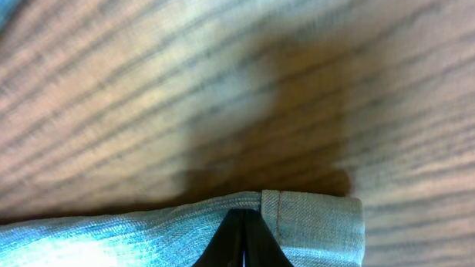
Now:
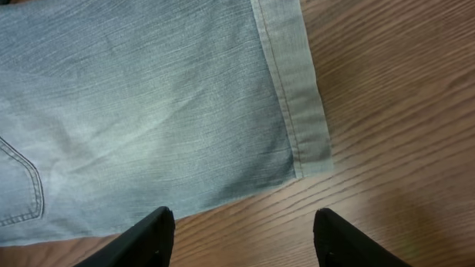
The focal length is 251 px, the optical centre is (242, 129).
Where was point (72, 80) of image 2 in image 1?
out of view
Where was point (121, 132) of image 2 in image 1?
out of view
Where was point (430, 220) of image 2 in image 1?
out of view
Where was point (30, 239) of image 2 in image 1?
out of view
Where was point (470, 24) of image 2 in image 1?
out of view
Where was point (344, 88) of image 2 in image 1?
out of view
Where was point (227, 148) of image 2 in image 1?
out of view
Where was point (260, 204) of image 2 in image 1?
out of view
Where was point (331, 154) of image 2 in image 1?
out of view
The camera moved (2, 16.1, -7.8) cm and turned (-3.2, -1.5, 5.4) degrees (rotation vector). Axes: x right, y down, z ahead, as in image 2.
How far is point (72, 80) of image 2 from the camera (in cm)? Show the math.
Match in image 1: out of view, so can't triangulate
Depth by eye ≈ 23.7 cm
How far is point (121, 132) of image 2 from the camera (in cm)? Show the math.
Match in image 1: out of view, so can't triangulate
Depth by eye ≈ 25.2 cm
